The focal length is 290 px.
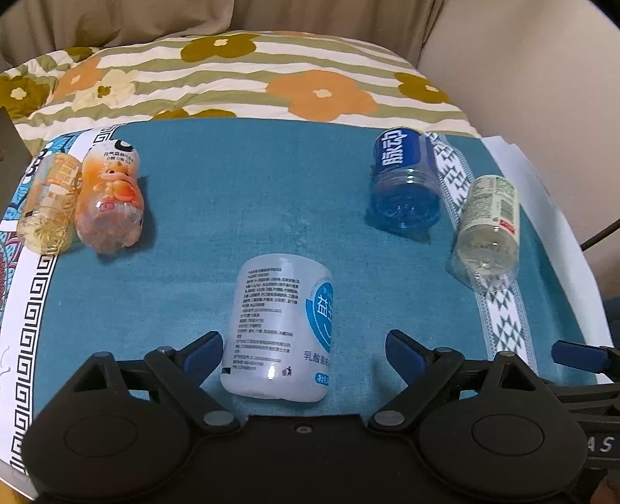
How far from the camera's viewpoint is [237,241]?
9.09 inches

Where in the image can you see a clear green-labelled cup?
(488,233)

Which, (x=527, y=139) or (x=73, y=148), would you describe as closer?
(x=73, y=148)

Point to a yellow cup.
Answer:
(50,209)

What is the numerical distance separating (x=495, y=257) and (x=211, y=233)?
0.807 ft

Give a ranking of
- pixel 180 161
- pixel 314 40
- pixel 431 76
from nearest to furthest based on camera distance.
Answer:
1. pixel 180 161
2. pixel 314 40
3. pixel 431 76

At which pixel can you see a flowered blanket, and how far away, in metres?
(271,78), 0.690 metres

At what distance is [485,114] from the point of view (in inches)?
30.83

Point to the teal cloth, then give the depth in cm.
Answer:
(252, 217), 24.3 cm

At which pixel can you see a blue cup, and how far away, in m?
[405, 186], 0.211 m

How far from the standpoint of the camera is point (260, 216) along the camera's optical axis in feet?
0.803

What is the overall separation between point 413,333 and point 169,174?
267 millimetres

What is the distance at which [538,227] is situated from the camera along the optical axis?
0.902ft

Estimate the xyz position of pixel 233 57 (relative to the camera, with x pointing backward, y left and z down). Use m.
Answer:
(-0.723, 0.225, -0.676)

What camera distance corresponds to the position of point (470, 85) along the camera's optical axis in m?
0.810

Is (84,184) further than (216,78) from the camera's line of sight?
No

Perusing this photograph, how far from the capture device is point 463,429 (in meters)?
0.051

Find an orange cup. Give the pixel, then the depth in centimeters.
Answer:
(111, 202), 17.0 centimeters

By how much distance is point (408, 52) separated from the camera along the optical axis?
104.4 cm

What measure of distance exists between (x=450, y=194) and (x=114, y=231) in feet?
1.109

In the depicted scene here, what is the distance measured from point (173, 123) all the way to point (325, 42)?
914mm

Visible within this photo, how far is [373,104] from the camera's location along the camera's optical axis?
0.685 meters

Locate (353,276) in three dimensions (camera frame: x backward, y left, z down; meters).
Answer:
(-0.232, -0.040, 0.006)
